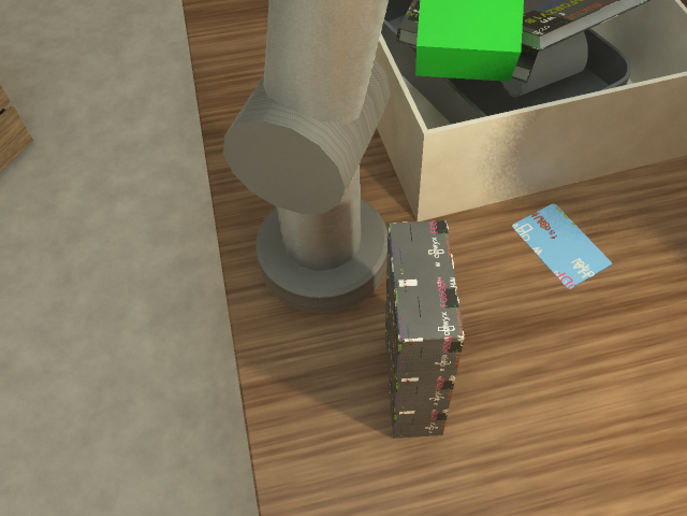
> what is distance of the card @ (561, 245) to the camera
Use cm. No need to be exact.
66
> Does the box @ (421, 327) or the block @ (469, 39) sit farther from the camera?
block
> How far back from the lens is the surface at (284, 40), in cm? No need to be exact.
42
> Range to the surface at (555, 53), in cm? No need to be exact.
72
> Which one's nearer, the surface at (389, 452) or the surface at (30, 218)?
surface at (389, 452)
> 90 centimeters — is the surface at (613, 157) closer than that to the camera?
Yes
